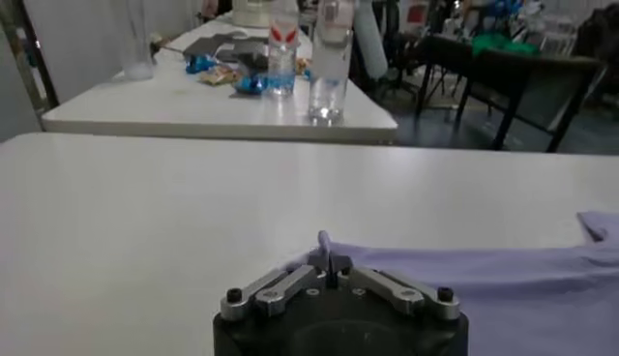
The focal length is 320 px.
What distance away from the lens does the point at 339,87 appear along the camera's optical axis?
0.567 meters

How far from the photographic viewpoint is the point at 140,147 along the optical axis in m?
0.422

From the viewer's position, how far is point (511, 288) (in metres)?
0.264

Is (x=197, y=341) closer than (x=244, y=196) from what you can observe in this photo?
Yes

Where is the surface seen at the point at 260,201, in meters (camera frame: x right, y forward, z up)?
(-0.053, 0.343, -0.020)

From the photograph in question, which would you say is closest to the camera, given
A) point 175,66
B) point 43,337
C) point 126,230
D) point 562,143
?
point 43,337

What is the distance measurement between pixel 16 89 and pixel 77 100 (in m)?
1.238

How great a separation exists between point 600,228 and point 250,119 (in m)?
0.493

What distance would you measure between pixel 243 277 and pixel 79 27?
2.276 metres

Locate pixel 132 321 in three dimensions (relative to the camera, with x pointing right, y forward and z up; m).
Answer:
(-0.119, 0.213, -0.093)

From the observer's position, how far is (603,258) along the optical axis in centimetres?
29.0

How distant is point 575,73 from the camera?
2.120m

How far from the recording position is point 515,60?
1.993 m

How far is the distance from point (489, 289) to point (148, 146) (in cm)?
42.5

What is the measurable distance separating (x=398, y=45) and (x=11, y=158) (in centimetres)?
369.3

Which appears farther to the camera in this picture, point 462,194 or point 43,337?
point 462,194

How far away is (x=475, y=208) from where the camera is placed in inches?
14.36

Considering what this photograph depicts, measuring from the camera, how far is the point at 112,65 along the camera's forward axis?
7.322 feet

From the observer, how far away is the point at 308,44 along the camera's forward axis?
55.84 inches

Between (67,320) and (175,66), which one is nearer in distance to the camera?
(67,320)

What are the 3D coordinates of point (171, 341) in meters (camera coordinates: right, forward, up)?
(-0.089, 0.204, -0.102)

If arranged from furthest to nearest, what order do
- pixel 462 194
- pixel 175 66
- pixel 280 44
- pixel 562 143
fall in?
pixel 562 143
pixel 175 66
pixel 280 44
pixel 462 194

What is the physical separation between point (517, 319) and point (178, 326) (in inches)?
10.17
